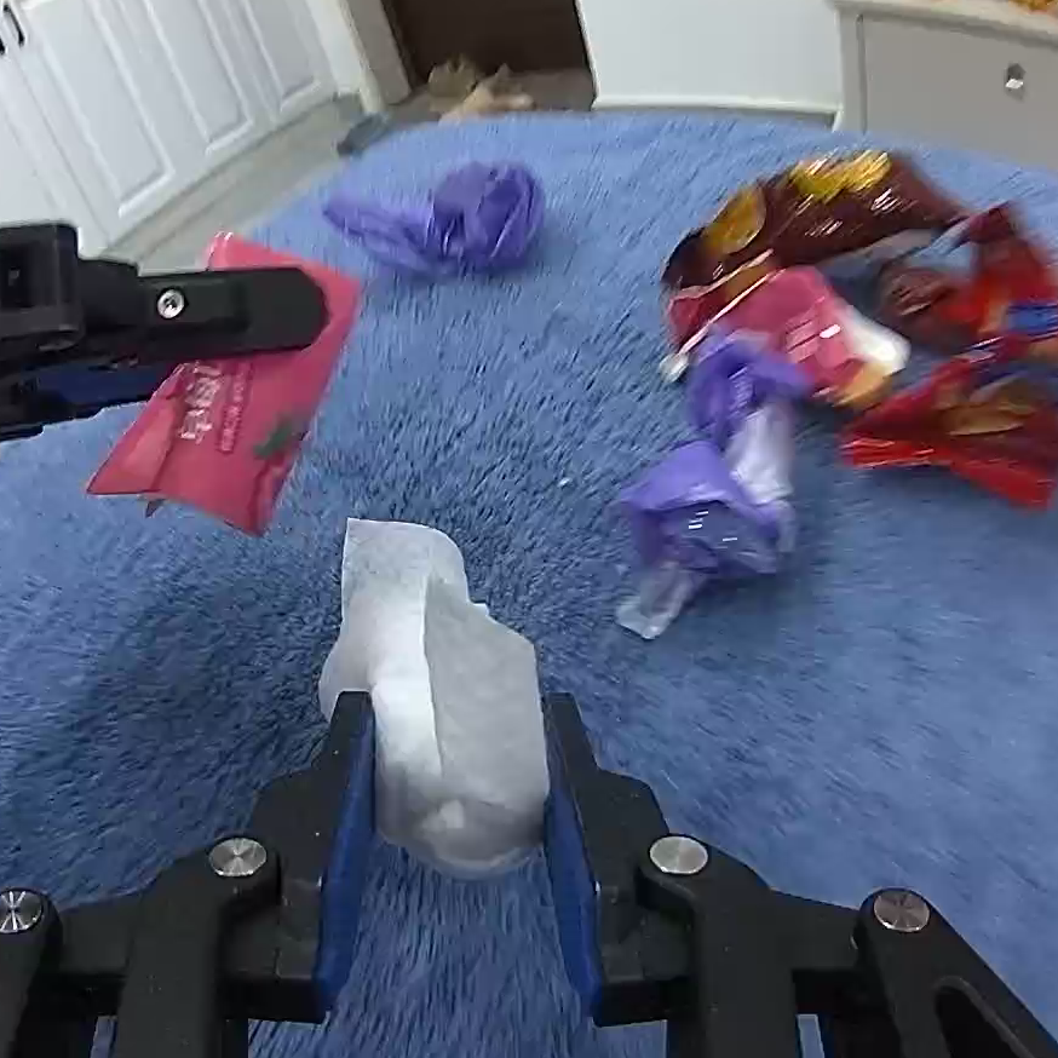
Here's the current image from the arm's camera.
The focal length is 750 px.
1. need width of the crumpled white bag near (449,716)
35 millimetres.
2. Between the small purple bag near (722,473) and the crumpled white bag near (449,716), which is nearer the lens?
The crumpled white bag.
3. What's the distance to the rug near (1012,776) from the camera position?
114 millimetres.
